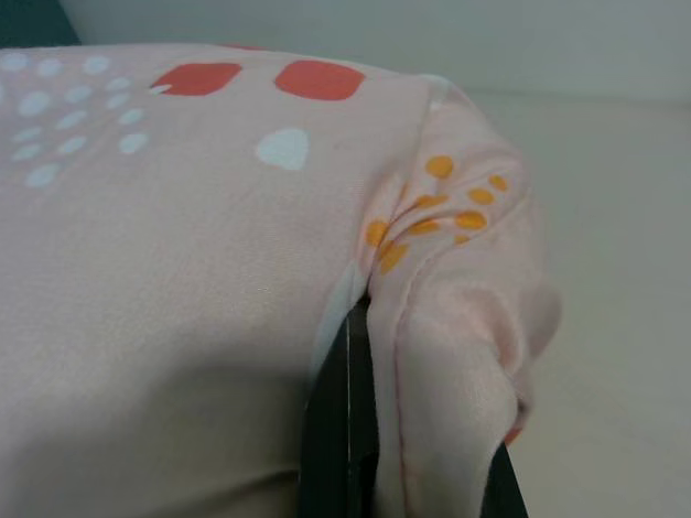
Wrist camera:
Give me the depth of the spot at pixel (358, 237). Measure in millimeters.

96 mm

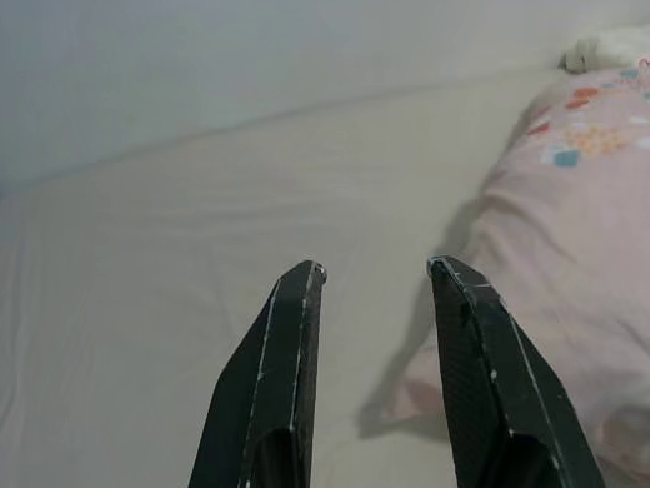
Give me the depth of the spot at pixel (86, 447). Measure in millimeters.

517 mm

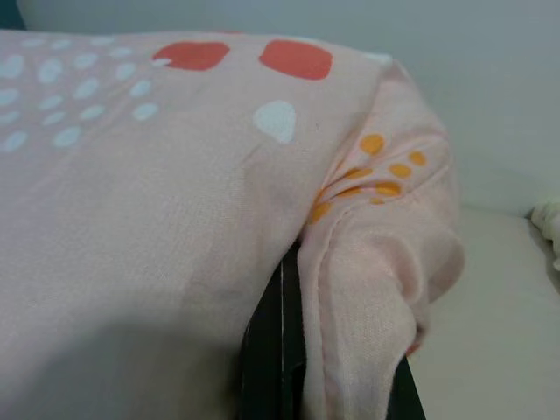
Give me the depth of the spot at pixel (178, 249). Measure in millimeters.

69 mm

